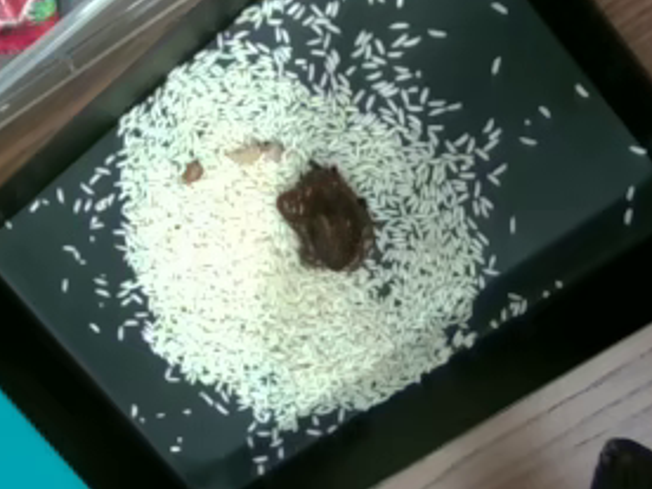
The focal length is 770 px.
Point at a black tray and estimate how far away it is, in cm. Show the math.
Position in the image: (631, 213)
Edges: (167, 39), (494, 412)
Size in pixels = sqrt((494 - 167)^2 + (412 - 39)^2) = 496 px
True size: about 19.5 cm
Distance from the camera = focal length * true size / size in pixels = 770 * 19.5 / 496 = 30.3 cm
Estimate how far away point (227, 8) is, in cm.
30.2
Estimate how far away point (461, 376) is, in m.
0.322
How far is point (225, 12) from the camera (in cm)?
30.4
